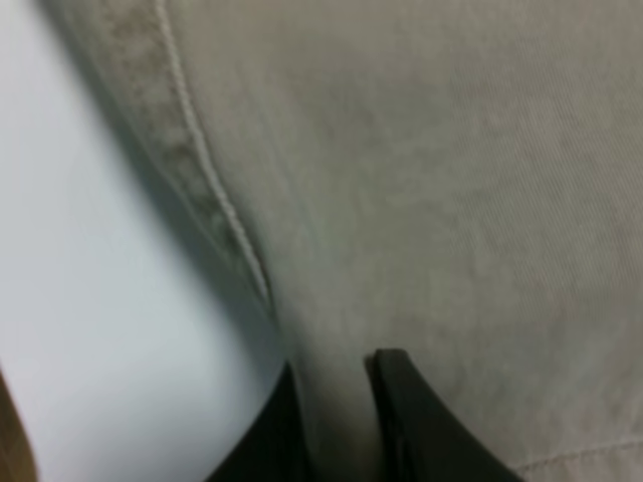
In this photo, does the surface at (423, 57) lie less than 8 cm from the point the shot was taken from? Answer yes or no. No
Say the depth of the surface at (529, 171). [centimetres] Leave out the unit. 14.2
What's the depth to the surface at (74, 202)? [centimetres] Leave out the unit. 12.7
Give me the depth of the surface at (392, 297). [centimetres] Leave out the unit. 13.8
